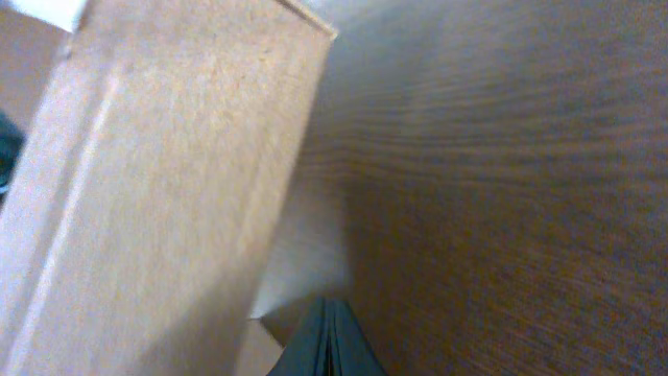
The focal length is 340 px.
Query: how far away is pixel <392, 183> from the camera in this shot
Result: Approximately 0.176 m.
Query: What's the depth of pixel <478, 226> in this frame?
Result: Approximately 0.132 m.
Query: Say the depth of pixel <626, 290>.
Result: Approximately 0.092 m.
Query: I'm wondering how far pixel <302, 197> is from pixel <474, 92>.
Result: Approximately 0.144 m.
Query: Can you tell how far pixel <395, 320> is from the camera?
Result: Approximately 0.157 m.
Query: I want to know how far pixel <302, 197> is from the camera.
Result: Approximately 0.253 m.
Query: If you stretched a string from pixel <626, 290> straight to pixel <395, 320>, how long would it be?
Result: Approximately 0.089 m.
